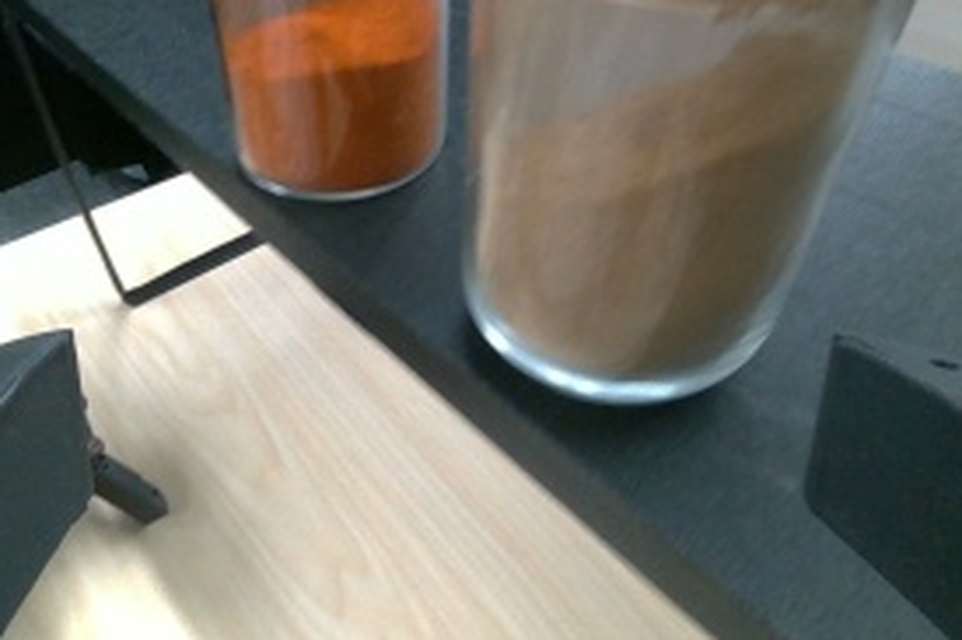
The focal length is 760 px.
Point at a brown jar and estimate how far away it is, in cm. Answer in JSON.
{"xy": [669, 152], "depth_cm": 10.8}
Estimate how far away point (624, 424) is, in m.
0.138
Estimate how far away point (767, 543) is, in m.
0.120
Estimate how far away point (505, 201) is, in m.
0.128
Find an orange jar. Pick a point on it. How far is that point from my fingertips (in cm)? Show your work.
Where the fingertips would meet: pixel (436, 351), depth ≈ 11.2 cm
Orange jar: pixel (337, 47), depth ≈ 17.0 cm
Ahead = object depth - fingertip depth = 17.0 - 11.2 = 5.8 cm
Right of the fingertips ≈ -1.8 cm
Down from the fingertips ≈ -6.5 cm
Total distance = sqrt(ahead^2 + right^2 + down^2) = sqrt(5.8^2 + (-1.8)^2 + (-6.5)^2) = 8.9 cm
